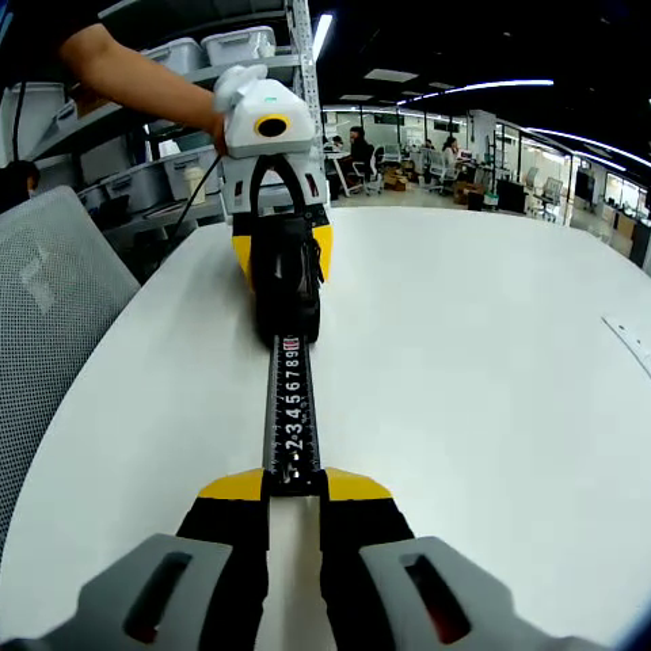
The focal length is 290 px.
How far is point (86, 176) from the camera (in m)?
1.248
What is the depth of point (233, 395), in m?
0.181
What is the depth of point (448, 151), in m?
3.672
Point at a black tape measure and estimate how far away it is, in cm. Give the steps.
Pixel: (290, 419)
Edge pixels: (267, 415), (315, 415)
Size in the image = 315 − 267 = 48 px
True size ≈ 2.5 cm
Distance from the camera = focal length × true size ÷ size in the image = 290 × 2.5 ÷ 48 = 15.1 cm
